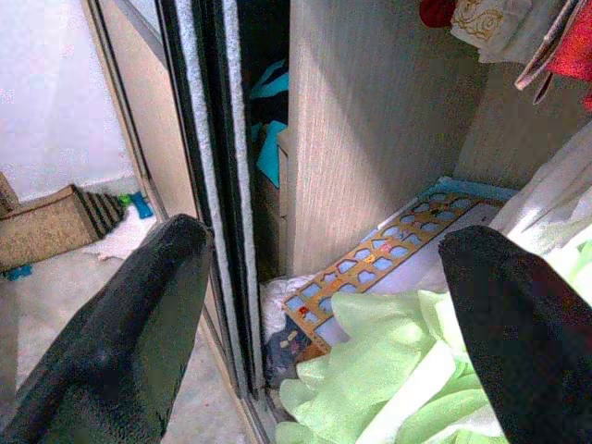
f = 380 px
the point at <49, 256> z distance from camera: 42.3 inches
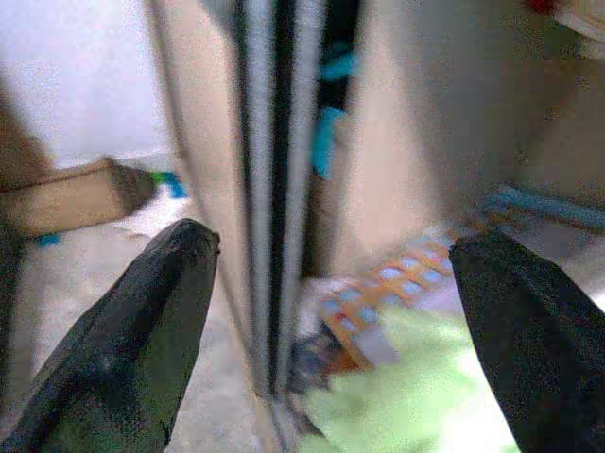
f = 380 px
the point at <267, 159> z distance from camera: 13.9 inches
